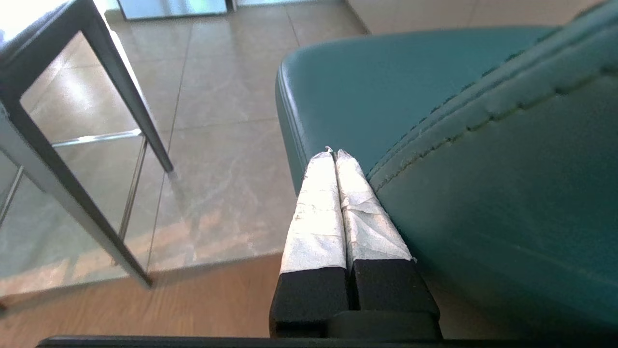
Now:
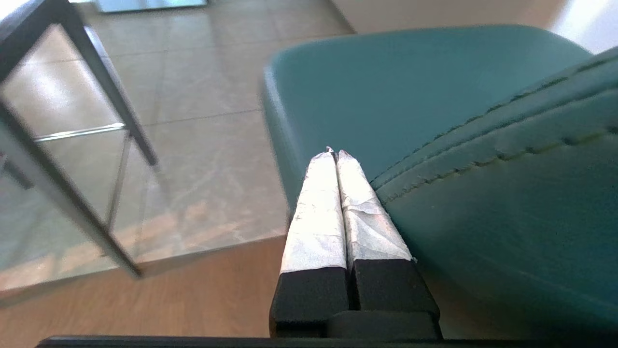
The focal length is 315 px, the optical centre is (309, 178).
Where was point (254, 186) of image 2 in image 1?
[269, 196]
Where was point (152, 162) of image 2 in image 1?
[168, 169]
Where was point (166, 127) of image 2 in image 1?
[184, 133]
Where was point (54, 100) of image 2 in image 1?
[77, 104]
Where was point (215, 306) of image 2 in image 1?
[225, 321]
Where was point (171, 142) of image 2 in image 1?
[187, 149]
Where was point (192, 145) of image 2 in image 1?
[209, 152]
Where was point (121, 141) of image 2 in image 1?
[139, 147]
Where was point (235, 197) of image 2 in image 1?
[250, 207]
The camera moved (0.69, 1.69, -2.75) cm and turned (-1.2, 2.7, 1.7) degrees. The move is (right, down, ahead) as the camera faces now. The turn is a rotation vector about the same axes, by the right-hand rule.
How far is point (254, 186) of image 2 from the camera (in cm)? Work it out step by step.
In image 1: (269, 196)
Lens distortion: small
Without the rotation = (269, 196) rotated by (1.2, -2.7, -1.7) degrees = (254, 191)
Parallax in y = 191 - 186 = 5 px, too small to triangulate
Depth by eye ~ 107.5 cm
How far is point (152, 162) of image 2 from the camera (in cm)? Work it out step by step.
In image 1: (168, 169)
Lens distortion: small
Without the rotation = (168, 169) rotated by (1.2, -2.7, -1.7) degrees = (149, 167)
Parallax in y = 167 - 162 = 5 px, too small to triangulate
Depth by eye ~ 109.9 cm
